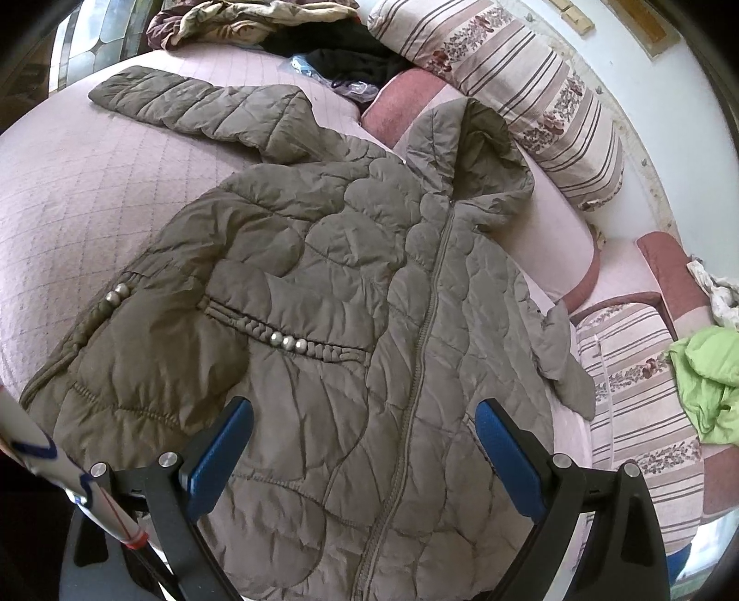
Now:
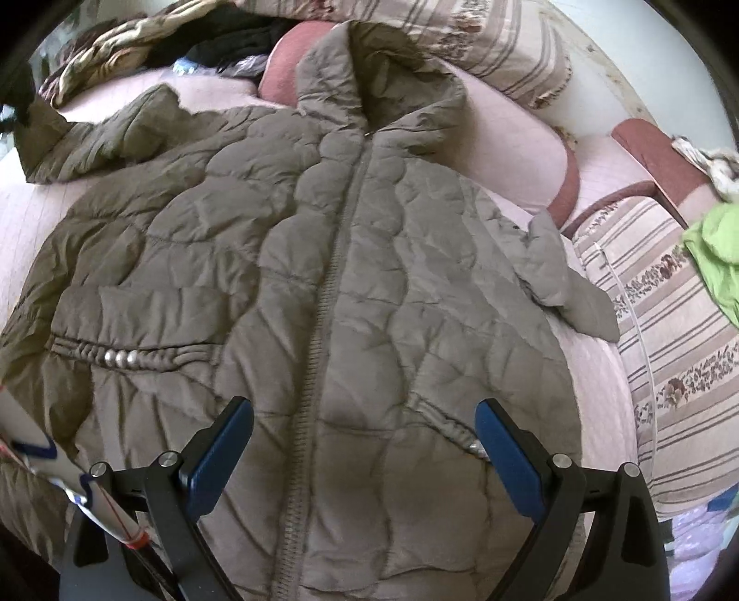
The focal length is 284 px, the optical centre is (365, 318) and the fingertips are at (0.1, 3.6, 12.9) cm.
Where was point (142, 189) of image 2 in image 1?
[300, 197]
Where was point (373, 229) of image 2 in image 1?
[450, 292]
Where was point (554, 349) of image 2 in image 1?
[546, 409]
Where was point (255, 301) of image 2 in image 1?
[387, 327]
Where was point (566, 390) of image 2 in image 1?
[548, 441]
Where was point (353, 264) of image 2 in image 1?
[441, 317]
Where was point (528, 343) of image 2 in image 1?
[530, 401]
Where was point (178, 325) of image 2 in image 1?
[343, 330]
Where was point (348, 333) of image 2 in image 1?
[437, 365]
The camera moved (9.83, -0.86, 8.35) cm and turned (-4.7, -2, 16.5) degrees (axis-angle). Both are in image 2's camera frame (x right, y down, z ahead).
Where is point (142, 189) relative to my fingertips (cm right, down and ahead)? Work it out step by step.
In image 1: (300, 197)
Lens distortion: too large to triangulate
Estimated depth ≈ 16.5 cm
Right of the camera ≈ -19.0 cm
Down from the camera ≈ -10.9 cm
From the fingertips = (right, down, depth) − fingertips = (-19.0, -10.9, 16.5) − (0.1, 3.6, 12.9) = (-19.1, -14.5, 3.6) cm
Between the fingers? no
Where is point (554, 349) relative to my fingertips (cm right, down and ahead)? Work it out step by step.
In image 1: (546, 409)
Lens distortion: too large to triangulate
Estimated depth ≈ 25.1 cm
Right of the camera ≈ 20.0 cm
Down from the camera ≈ 3.3 cm
From the fingertips = (right, down, depth) − fingertips = (20.0, 3.3, 25.1) − (0.1, 3.6, 12.9) = (19.9, -0.3, 12.2) cm
Between the fingers? no
